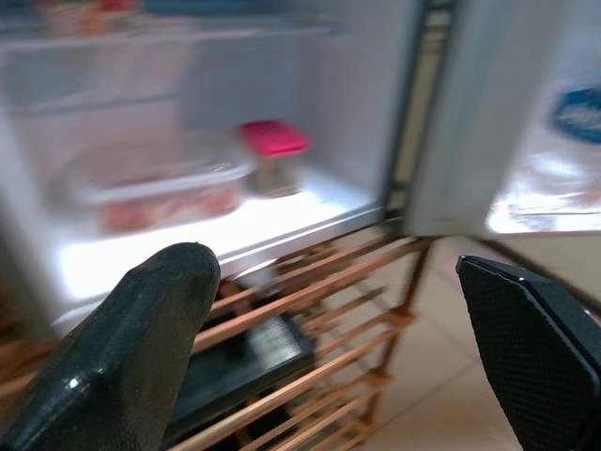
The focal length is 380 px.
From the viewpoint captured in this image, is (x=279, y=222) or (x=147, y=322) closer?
(x=147, y=322)

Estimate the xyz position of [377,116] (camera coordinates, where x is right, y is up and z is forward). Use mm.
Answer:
(83, 124, 438)

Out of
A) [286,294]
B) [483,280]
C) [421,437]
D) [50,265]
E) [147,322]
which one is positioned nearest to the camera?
[147,322]

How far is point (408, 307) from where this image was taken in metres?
0.649

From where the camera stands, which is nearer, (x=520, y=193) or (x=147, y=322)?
(x=147, y=322)

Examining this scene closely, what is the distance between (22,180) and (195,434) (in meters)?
0.354

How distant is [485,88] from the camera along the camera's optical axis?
13.74 inches

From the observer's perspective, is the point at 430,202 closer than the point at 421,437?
Yes

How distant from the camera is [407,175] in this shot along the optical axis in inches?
17.22

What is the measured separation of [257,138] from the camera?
46.5cm

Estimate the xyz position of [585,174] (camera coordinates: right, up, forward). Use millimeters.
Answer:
(273, 50, 370)

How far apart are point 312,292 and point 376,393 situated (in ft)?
1.476

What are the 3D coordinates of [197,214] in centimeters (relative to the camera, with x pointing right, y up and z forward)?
(-12.0, 1.3, 43.2)

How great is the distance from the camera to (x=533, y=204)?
0.401 meters

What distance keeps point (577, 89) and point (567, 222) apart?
0.440 feet

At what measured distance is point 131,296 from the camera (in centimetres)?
6.6

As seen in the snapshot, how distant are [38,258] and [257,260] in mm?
202

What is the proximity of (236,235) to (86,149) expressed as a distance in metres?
0.194

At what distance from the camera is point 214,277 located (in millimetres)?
96

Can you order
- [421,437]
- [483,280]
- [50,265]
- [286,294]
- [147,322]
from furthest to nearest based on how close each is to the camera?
1. [421,437]
2. [286,294]
3. [50,265]
4. [483,280]
5. [147,322]

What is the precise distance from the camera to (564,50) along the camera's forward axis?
0.305m

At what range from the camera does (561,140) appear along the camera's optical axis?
361 mm

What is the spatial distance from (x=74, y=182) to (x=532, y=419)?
438 mm
